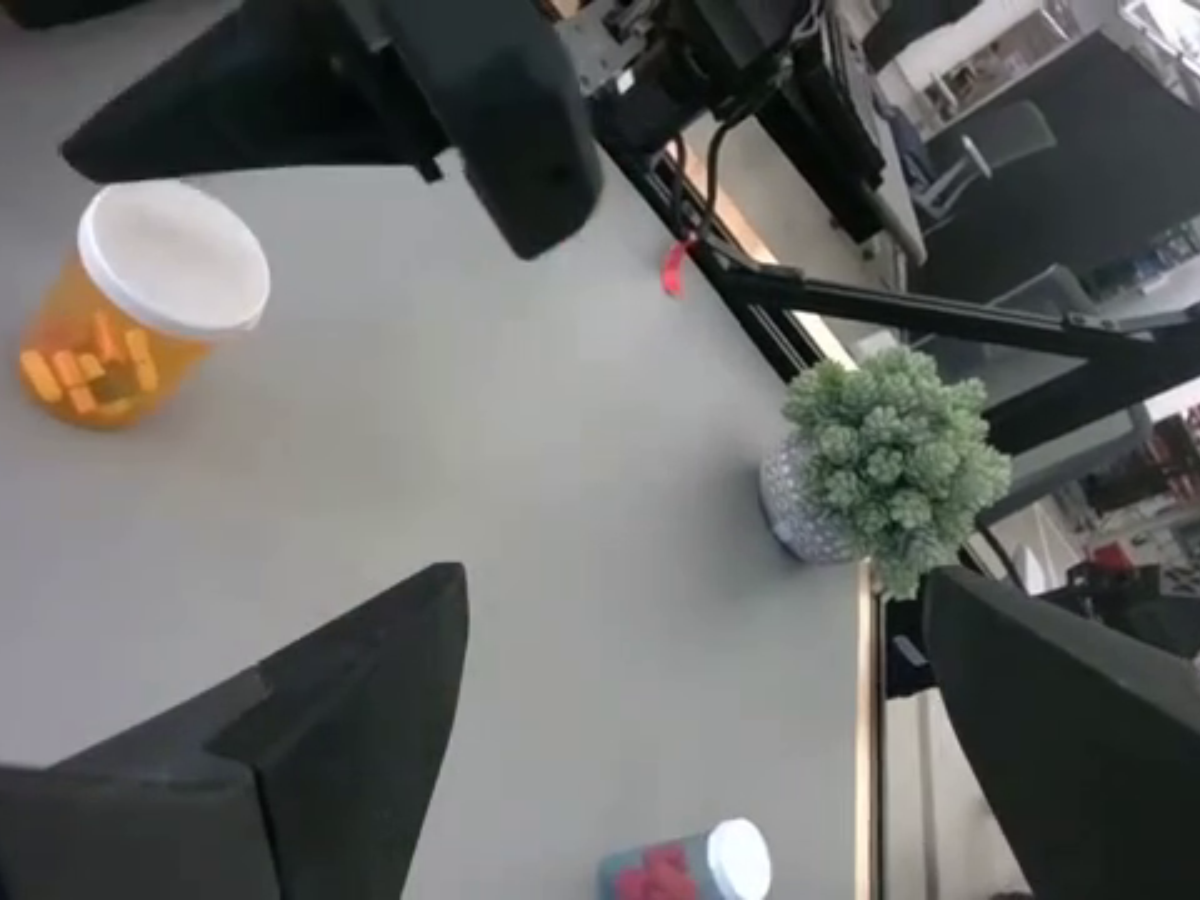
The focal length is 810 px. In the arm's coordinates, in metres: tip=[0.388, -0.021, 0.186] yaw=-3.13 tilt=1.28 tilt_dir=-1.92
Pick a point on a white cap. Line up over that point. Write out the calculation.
White cap: at (136, 306)
Where the gripper would land: (124, 870)
Error right in the image ≈ -0.069 m
Error up in the image ≈ 0.095 m
Image right, in the arm's axes = (cos(yaw), sin(yaw)) = (cos(-3.13), sin(-3.13)) = (-1.000, -0.012)
Image up, in the arm's axes = (-sin(yaw), cos(yaw)) = (0.012, -1.000)
Move = error right * image right + error up * image up = -0.069 * (-1.000, -0.012) + 0.095 * (0.012, -1.000) = (0.070, -0.094) m
New position = tip + move = (0.388, -0.021) + (0.070, -0.094) = (0.458, -0.115) m
Length of the move = sqrt(0.070^2 + (-0.094)^2) = 0.117 m
Lined up before moving (within 0.02 m)? 0.117 >= 0.02, so no
